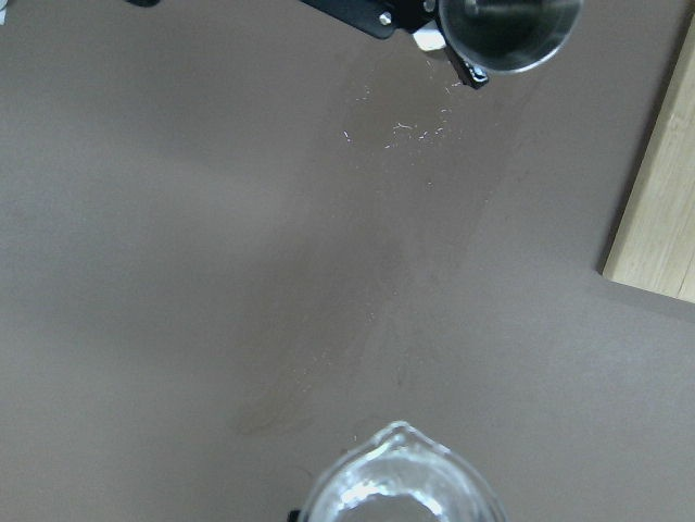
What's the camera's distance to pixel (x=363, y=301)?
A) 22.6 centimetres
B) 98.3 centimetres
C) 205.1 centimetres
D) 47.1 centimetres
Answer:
D
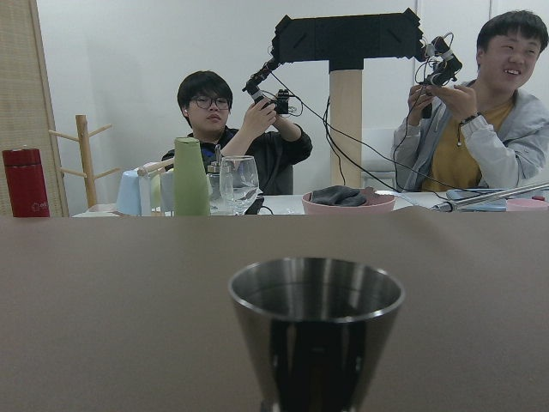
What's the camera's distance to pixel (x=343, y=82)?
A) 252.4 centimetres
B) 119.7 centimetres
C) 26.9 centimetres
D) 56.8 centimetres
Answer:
B
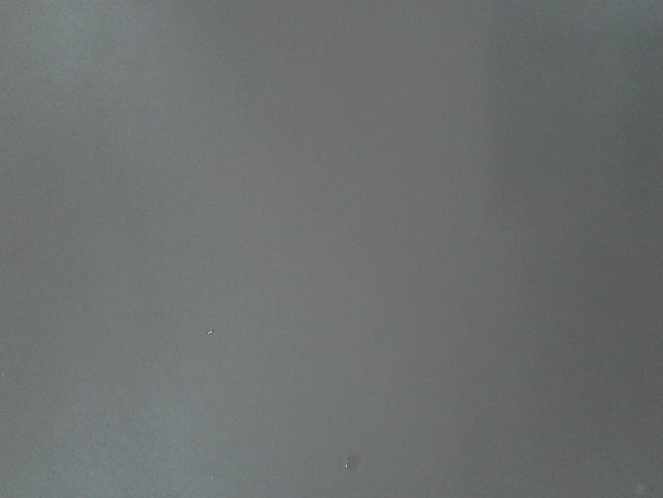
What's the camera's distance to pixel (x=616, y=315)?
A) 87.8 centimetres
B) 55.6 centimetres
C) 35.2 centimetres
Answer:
C
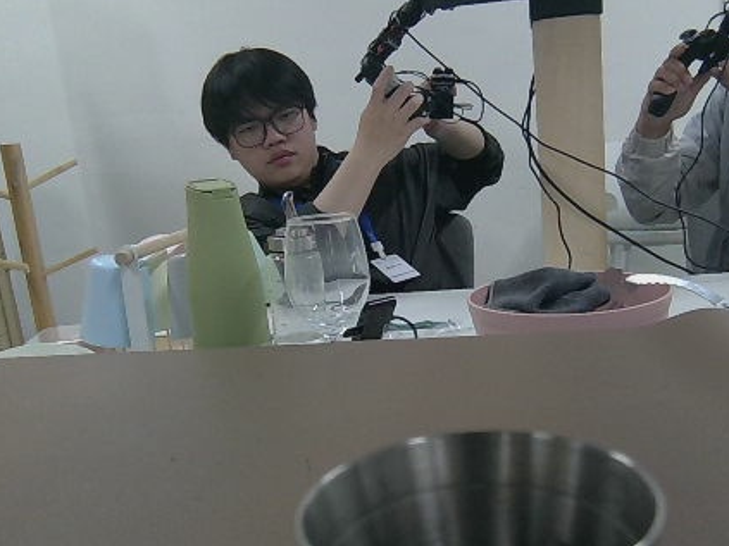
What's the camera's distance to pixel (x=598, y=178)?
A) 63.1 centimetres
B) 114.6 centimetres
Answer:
B
